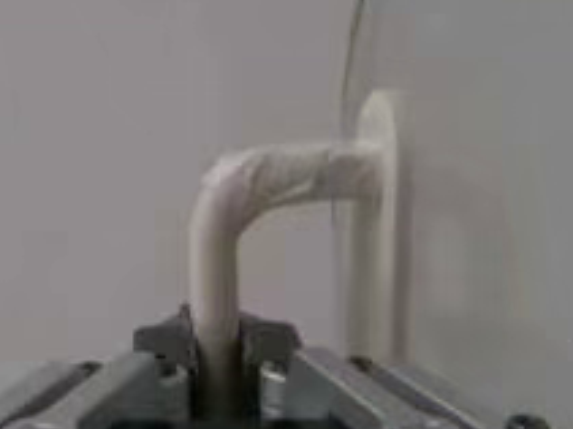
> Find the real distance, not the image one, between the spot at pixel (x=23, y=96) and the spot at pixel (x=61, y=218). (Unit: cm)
7.6cm
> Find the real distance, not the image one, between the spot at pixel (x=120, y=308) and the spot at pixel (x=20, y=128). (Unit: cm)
12.1cm
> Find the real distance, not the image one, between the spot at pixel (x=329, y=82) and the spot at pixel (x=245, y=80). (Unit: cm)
4.5cm
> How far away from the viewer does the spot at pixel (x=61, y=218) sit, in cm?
52.0cm
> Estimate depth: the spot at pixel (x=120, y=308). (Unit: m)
0.526m
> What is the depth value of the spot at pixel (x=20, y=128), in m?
0.513m
